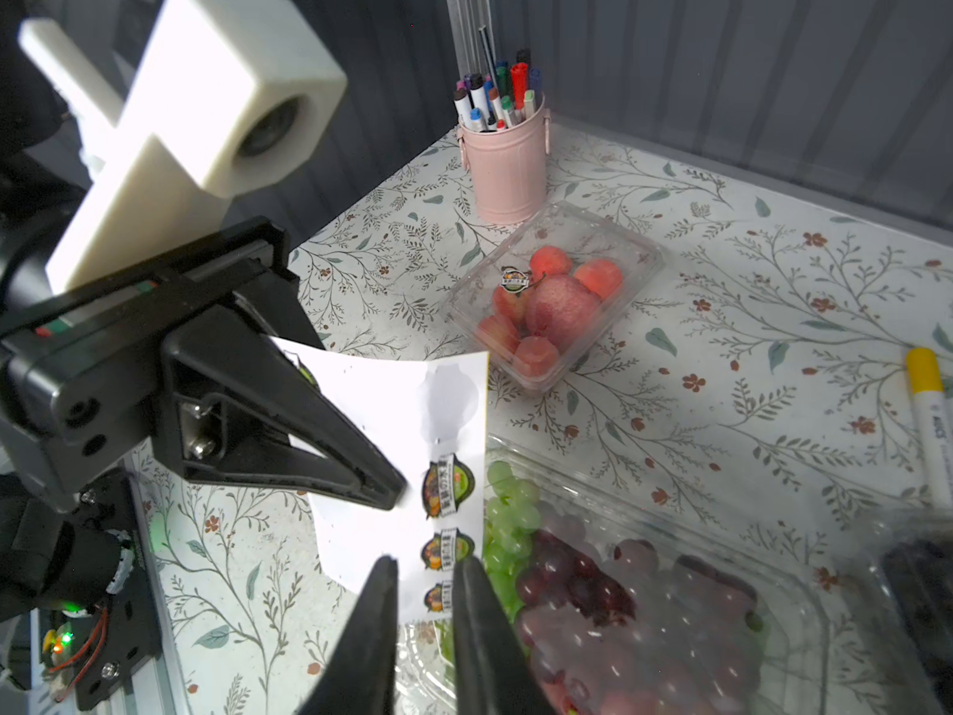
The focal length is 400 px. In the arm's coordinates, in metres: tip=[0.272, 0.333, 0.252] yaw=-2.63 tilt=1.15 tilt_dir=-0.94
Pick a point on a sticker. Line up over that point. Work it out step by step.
Sticker: at (447, 537)
Where the gripper would land: (520, 652)
Offset right in the image: about -0.001 m
Offset up in the image: about 0.016 m
Image right, in the arm's axes = (cos(yaw), sin(yaw)) = (cos(-2.63), sin(-2.63)) = (-0.872, -0.490)
Image up, in the arm's axes = (-sin(yaw), cos(yaw)) = (0.490, -0.872)
Move = offset right * image right + offset up * image up = -0.001 * (-0.872, -0.490) + 0.016 * (0.490, -0.872) = (0.009, -0.013) m
Target = tip + move = (0.272, 0.333) + (0.009, -0.013) = (0.281, 0.320) m
Distance to move = sqrt(0.009^2 + (-0.013)^2) = 0.016 m
Lined up already (within 0.02 m)? 0.016 < 0.02, so yes
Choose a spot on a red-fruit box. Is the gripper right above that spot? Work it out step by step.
Red-fruit box: at (539, 301)
Where the gripper would land: (520, 652)
Offset right in the image: about 0.052 m
Offset up in the image: about 0.223 m
Image right, in the arm's axes = (cos(yaw), sin(yaw)) = (cos(-2.63), sin(-2.63)) = (-0.872, -0.490)
Image up, in the arm's axes = (-sin(yaw), cos(yaw)) = (0.490, -0.872)
Move = offset right * image right + offset up * image up = 0.052 * (-0.872, -0.490) + 0.223 * (0.490, -0.872) = (0.064, -0.220) m
Target = tip + move = (0.272, 0.333) + (0.064, -0.220) = (0.336, 0.113) m
Distance to move = sqrt(0.064^2 + (-0.220)^2) = 0.229 m
Lined up (within 0.02 m)? 0.229 >= 0.02, so no
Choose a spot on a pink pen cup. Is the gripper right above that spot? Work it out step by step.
Pink pen cup: at (503, 157)
Where the gripper would land: (520, 652)
Offset right in the image: about 0.044 m, after correcting for the viewing angle (in raw pixels, the point is left of the landing spot)
Offset up in the image: about 0.416 m
Image right, in the arm's axes = (cos(yaw), sin(yaw)) = (cos(-2.63), sin(-2.63)) = (-0.872, -0.490)
Image up, in the arm's axes = (-sin(yaw), cos(yaw)) = (0.490, -0.872)
Move = offset right * image right + offset up * image up = 0.044 * (-0.872, -0.490) + 0.416 * (0.490, -0.872) = (0.165, -0.384) m
Target = tip + move = (0.272, 0.333) + (0.165, -0.384) = (0.437, -0.051) m
Distance to move = sqrt(0.165^2 + (-0.384)^2) = 0.418 m
Lined up (within 0.02 m)? 0.418 >= 0.02, so no
